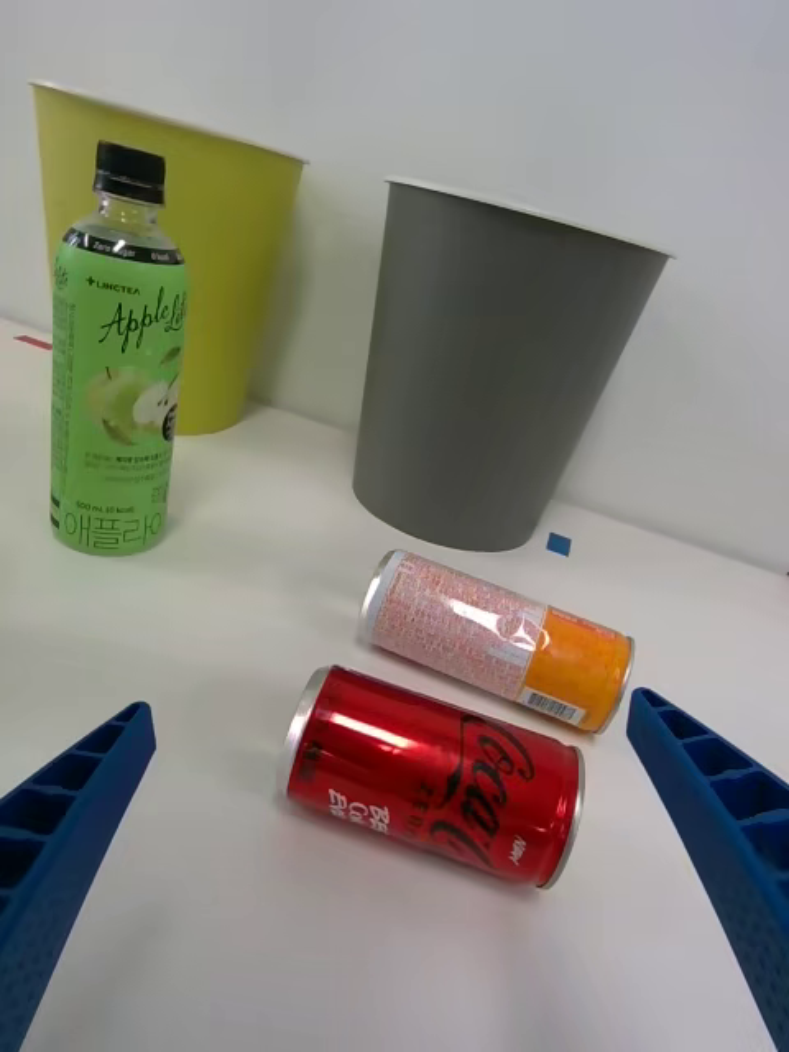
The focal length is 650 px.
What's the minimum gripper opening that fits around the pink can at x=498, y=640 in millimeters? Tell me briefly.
53mm
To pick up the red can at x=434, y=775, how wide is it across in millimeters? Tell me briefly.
Maybe 51mm.
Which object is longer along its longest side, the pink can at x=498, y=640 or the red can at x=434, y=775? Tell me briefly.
It's the pink can.
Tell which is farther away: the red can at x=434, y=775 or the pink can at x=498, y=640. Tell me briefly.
The pink can is further.
